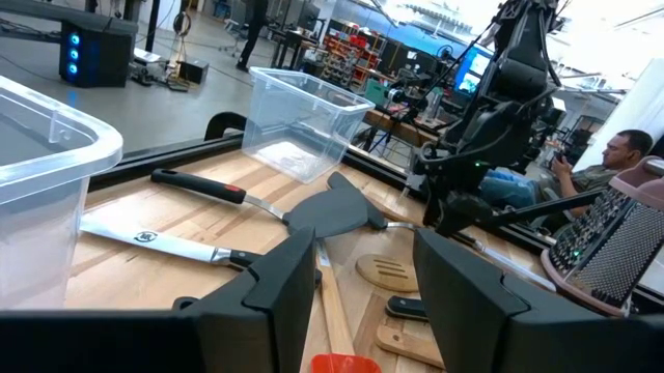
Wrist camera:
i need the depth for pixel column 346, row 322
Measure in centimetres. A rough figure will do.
Maybe 31 cm.
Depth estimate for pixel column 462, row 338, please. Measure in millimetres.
Around 74 mm.
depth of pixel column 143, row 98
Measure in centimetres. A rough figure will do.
The camera is 308 cm from pixel column 143, row 98.
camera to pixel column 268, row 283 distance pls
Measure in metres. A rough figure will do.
About 0.07 m.
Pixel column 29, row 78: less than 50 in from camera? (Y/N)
N.
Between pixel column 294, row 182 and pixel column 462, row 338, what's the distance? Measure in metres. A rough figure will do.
My estimate is 0.52 m.
